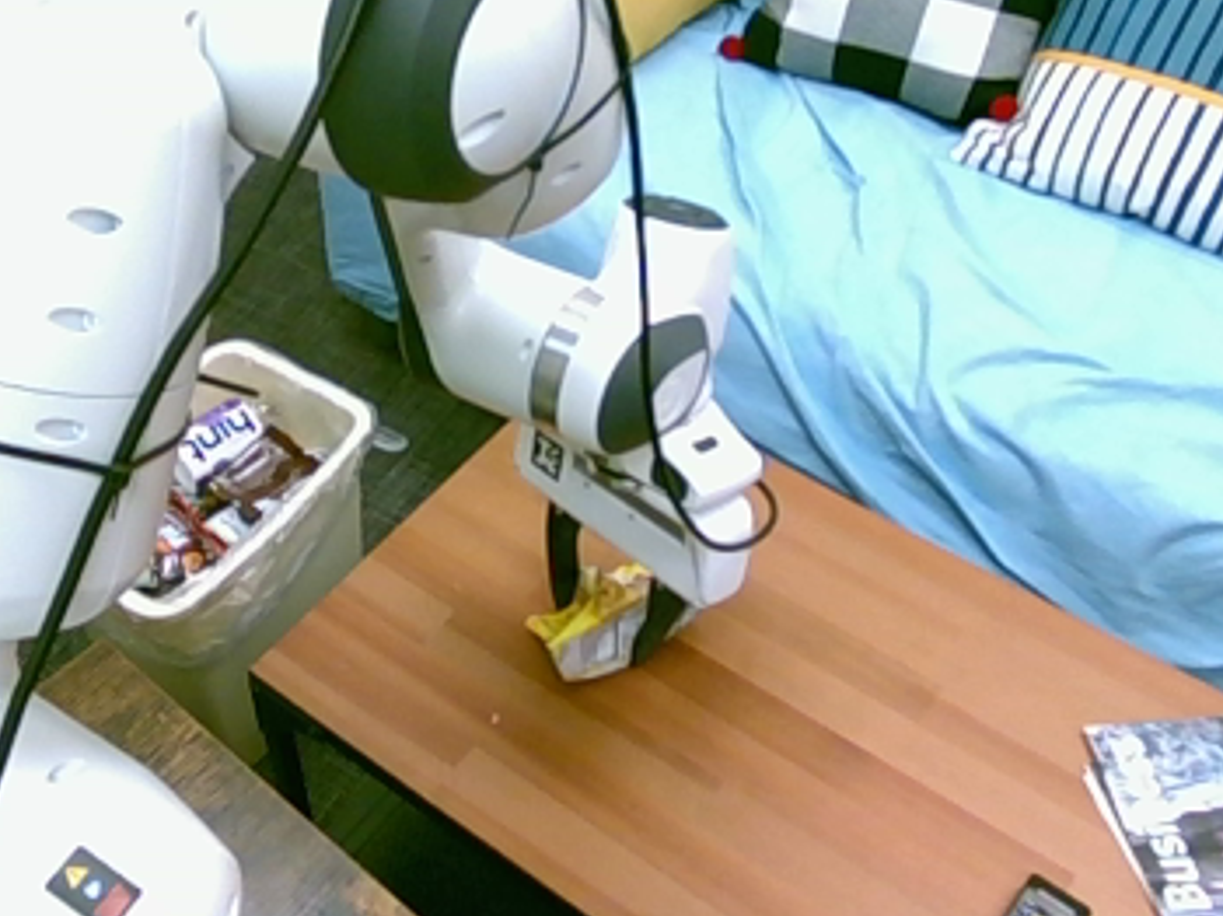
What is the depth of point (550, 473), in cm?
100.0
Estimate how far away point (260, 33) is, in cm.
41.8
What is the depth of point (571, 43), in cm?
41.6
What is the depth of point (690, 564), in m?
0.905
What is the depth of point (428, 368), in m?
0.836
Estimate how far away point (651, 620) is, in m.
0.966
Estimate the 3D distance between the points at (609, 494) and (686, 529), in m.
0.071
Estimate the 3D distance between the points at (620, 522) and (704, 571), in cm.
8.2
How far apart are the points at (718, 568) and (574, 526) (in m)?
0.149
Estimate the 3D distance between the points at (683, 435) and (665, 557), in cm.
9.1
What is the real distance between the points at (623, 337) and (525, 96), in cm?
37.3
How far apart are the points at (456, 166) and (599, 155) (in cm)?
19.3
